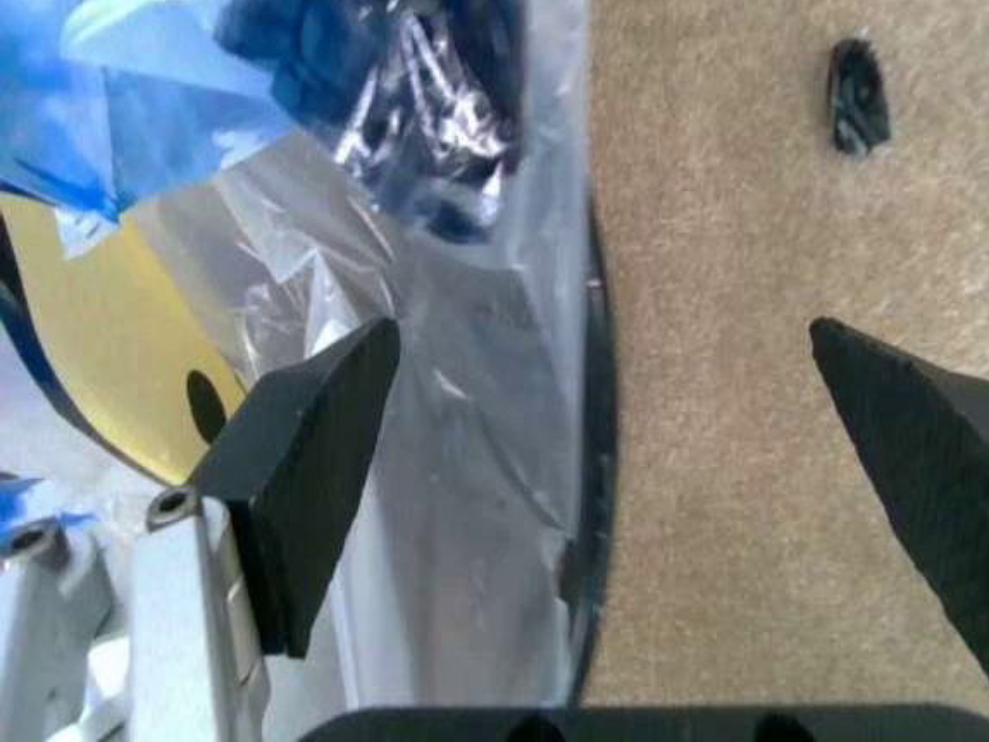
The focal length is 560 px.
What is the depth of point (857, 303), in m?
0.343
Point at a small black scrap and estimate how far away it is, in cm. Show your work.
Position in the image: (855, 88)
Edges: (828, 100), (885, 93)
Size in pixels = √((885 − 828)² + (100 − 93)²) = 57 px
Physical size ≈ 3.2 cm
Depth = focal length × physical size / size in pixels = 560 × 3.2 / 57 = 31.4 cm
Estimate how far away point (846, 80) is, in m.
0.336
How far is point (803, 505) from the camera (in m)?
0.348
